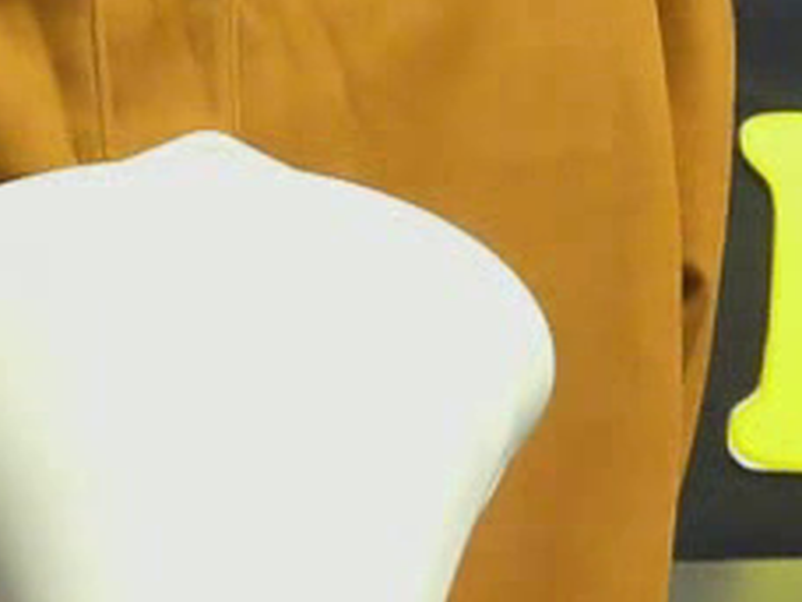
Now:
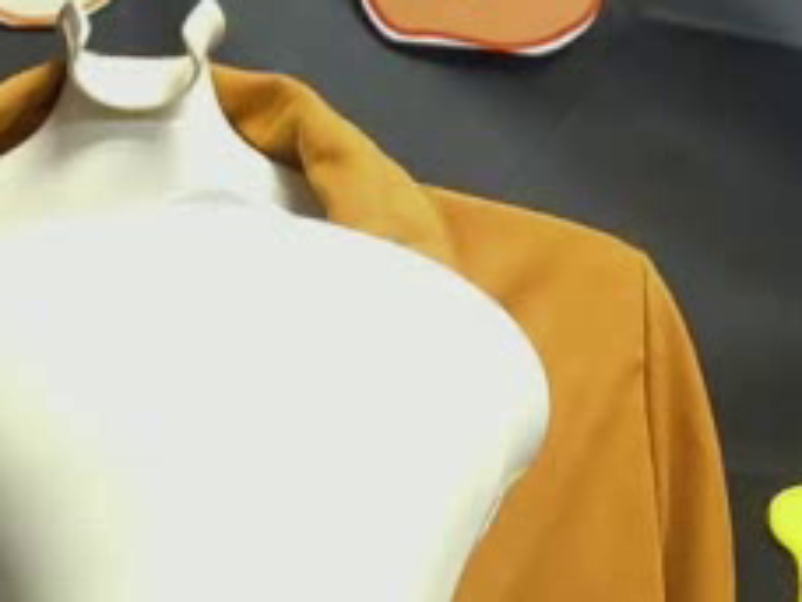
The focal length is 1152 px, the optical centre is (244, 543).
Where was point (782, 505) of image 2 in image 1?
[756, 129]
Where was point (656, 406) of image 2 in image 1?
out of view
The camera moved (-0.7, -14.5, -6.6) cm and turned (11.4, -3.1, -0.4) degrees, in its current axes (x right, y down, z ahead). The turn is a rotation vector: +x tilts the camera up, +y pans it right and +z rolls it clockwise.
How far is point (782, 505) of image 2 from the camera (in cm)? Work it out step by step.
Match in image 1: (756, 129)
Lens distortion: too large to triangulate
Depth: about 86.0 cm
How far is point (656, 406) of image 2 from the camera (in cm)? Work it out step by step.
Match in image 1: out of view, so can't triangulate
Depth: about 39.0 cm
